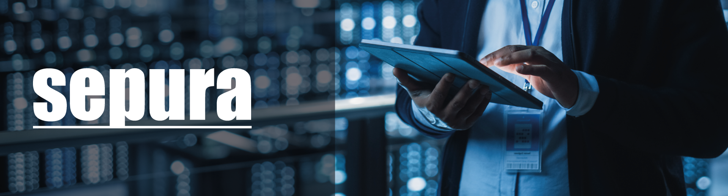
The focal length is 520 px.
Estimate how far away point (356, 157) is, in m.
1.156
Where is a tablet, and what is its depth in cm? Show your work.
Pixel: (449, 64)
Edges: (362, 41), (542, 103)
Size in the image = √((542 − 362)² + (103 − 41)²) = 190 px
Actual size ≈ 24.2 cm
Depth = focal length × actual size / size in the image = 520 × 24.2 / 190 = 66.2 cm
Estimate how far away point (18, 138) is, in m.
0.930
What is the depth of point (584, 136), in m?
0.757
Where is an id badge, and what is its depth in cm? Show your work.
Pixel: (523, 140)
Edges: (522, 171), (523, 109)
Size in the image = √((523 − 522)² + (171 − 109)²) = 62 px
Actual size ≈ 9.4 cm
Depth = focal length × actual size / size in the image = 520 × 9.4 / 62 = 78.8 cm
